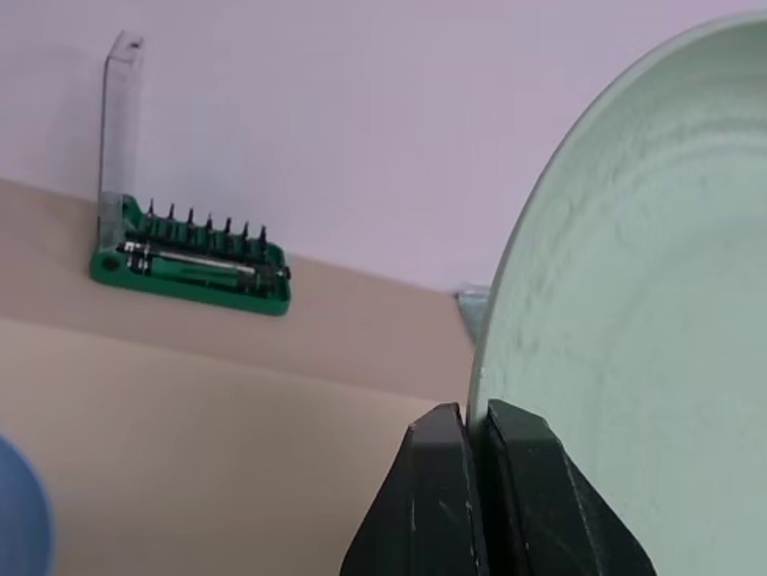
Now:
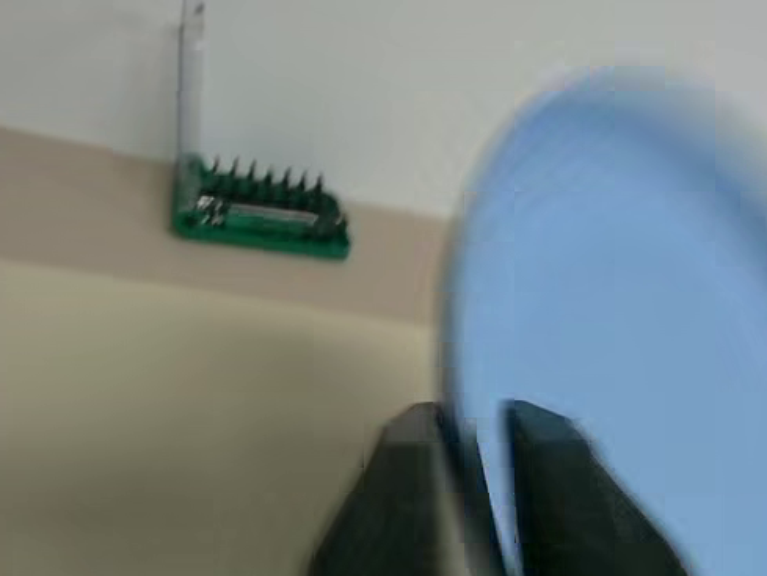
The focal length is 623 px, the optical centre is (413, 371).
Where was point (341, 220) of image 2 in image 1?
[283, 272]
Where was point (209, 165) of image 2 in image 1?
[143, 209]
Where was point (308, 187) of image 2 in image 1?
[249, 237]
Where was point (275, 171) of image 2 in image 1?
[213, 220]
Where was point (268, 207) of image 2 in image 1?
[203, 256]
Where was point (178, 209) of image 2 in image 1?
[97, 251]
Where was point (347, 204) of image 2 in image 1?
[288, 258]
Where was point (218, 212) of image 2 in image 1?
[146, 257]
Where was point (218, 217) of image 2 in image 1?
[145, 262]
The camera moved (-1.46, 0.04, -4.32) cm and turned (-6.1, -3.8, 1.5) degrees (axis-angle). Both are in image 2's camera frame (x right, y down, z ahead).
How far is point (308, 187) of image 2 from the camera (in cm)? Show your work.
In image 1: (249, 237)
Lens distortion: small
Corrected for the turn = (249, 237) rotated by (6.1, 3.8, -1.5) degrees = (284, 172)
Parallax in x = 284 - 308 = -24 px
Pixels from centre = 284 - 413 = -129 px
Depth = (focal length * move right - pixels from centre * move ahead) / parallax = (623 * (-1.46) - (-129) * (-4.32)) / (-24) = (-909.58 - 557.28) / (-24) = -1466.86 / (-24) = 61.1 cm
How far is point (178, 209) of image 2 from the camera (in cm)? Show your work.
In image 1: (97, 251)
Lens distortion: small
Corrected for the turn = (97, 251) rotated by (6.1, 3.8, -1.5) degrees = (136, 193)
Parallax in x = 136 - 178 = -42 px
Pixels from centre = 136 - 413 = -277 px
Depth = (focal length * move right - pixels from centre * move ahead) / parallax = (623 * (-1.46) - (-277) * (-4.32)) / (-42) = (-909.58 - 1196.64) / (-42) = -2106.22 / (-42) = 50.1 cm
